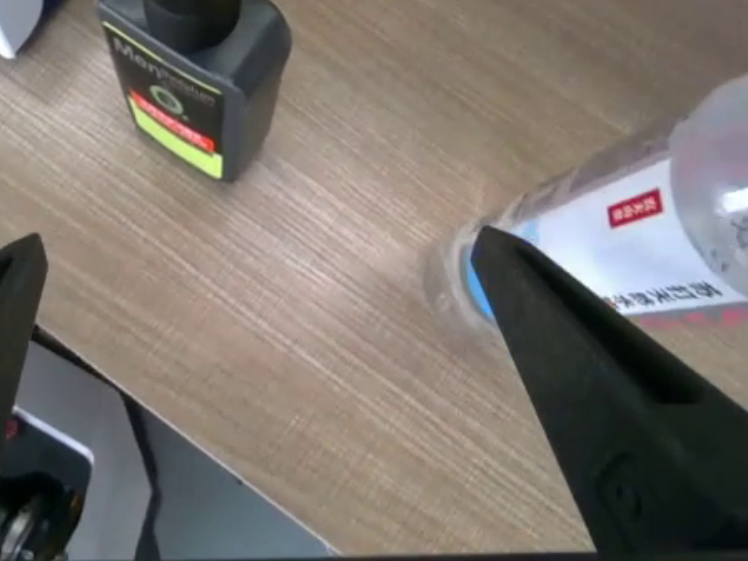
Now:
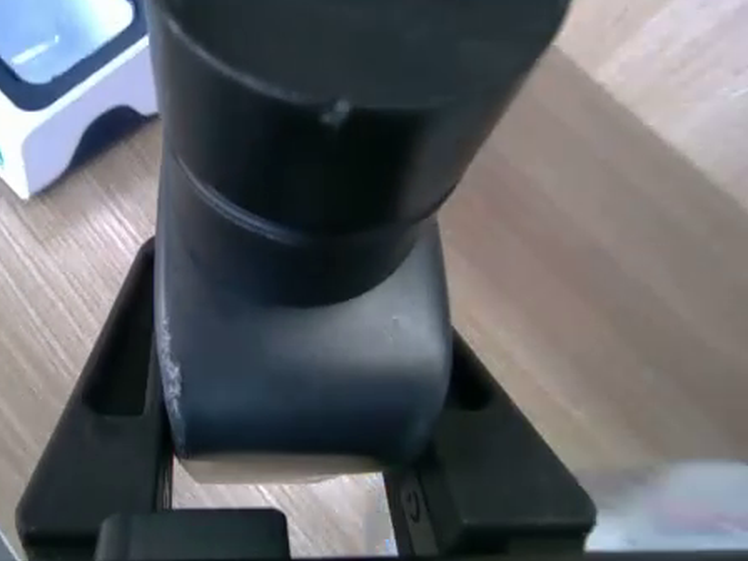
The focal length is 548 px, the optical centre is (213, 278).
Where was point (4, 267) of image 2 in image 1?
[15, 133]
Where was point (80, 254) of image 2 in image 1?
[84, 100]
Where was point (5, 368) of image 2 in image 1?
[48, 225]
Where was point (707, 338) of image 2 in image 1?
out of view
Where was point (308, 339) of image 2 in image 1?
moved
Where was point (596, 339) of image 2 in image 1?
[640, 44]
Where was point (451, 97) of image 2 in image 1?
out of view
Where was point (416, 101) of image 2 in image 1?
out of view
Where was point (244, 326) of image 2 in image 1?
moved
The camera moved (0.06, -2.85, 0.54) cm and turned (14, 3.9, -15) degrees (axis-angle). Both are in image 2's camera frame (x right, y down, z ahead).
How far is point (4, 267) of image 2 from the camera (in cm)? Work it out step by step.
In image 1: (15, 133)
Lens distortion: small
With the camera's turn undone = (15, 133) rotated by (-14, -3.9, 15) degrees = (9, 217)
Shift in y = 217 - 267 = -50 px
Pixels from centre = 217 - 278 = -61 px
Depth = (focal length * move down - pixels from centre * move ahead) / shift = (548 * (-2.85) - (-61) * 0.54) / (-50) = (-1561.8 - (-32.94)) / (-50) = -1528.86 / (-50) = 30.6 cm
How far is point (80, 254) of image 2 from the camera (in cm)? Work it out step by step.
In image 1: (84, 100)
Lens distortion: small
With the camera's turn undone = (84, 100) rotated by (-14, -3.9, 15) degrees = (84, 206)
Shift in y = 206 - 254 = -48 px
Pixels from centre = 206 - 278 = -72 px
Depth = (focal length * move down - pixels from centre * move ahead) / shift = (548 * (-2.85) - (-72) * 0.54) / (-48) = (-1561.8 - (-38.88)) / (-48) = -1522.92 / (-48) = 31.7 cm
